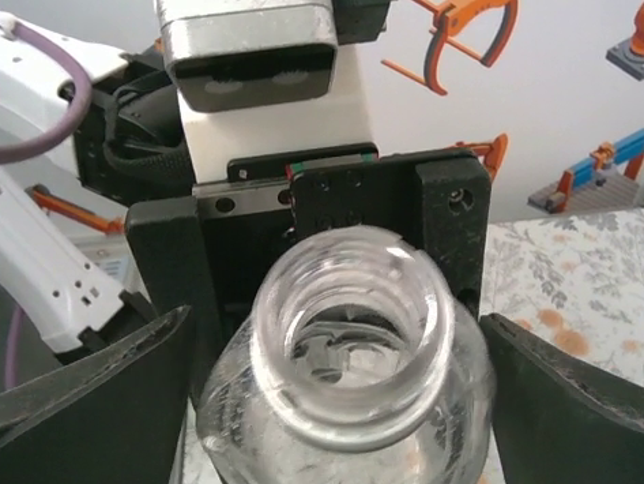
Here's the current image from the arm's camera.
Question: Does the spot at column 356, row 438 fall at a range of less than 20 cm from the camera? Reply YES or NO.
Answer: YES

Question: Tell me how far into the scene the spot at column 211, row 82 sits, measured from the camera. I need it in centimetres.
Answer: around 13.3 cm

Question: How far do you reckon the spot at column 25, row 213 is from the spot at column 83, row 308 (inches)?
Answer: around 3.3 in

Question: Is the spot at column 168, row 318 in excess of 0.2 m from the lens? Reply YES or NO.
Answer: NO

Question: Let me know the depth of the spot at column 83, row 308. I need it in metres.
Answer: around 0.430 m

